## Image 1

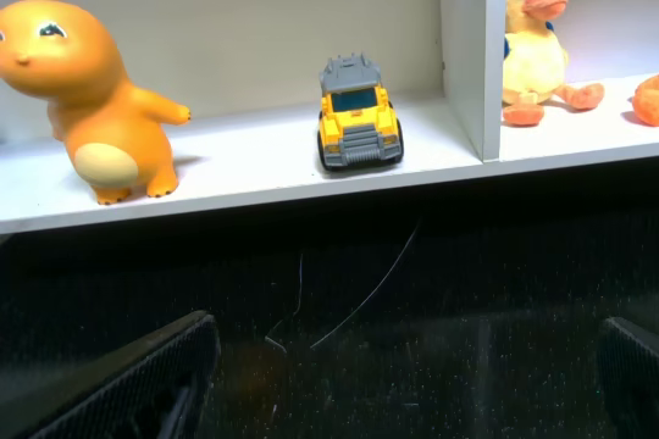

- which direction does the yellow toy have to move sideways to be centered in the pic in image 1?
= right
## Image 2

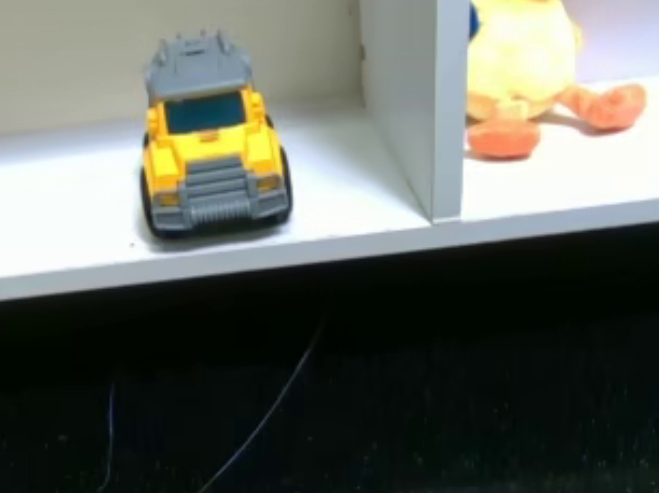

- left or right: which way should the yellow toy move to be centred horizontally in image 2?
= left
